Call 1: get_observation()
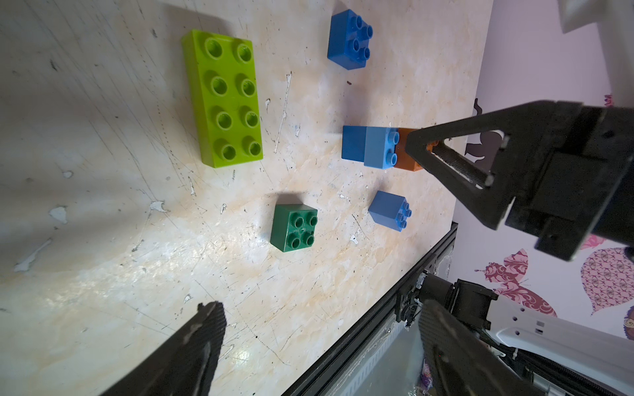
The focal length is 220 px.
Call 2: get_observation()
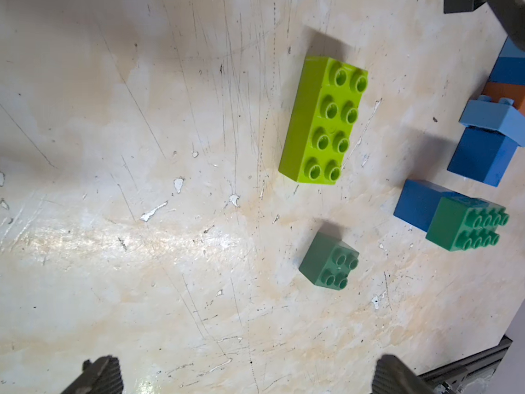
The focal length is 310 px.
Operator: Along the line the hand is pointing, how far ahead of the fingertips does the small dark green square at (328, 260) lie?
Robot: 11.4 cm
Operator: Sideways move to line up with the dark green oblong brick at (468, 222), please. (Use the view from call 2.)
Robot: 15.3 cm to the right
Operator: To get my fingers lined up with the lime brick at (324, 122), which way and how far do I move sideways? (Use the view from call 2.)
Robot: 4.5 cm to the right
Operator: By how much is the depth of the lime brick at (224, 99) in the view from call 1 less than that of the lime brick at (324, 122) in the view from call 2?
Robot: 5.1 cm
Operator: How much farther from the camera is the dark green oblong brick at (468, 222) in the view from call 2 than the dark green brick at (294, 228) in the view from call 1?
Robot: 3.3 cm
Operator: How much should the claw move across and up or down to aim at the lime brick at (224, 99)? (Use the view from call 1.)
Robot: 5.1 cm to the left, 7.5 cm up
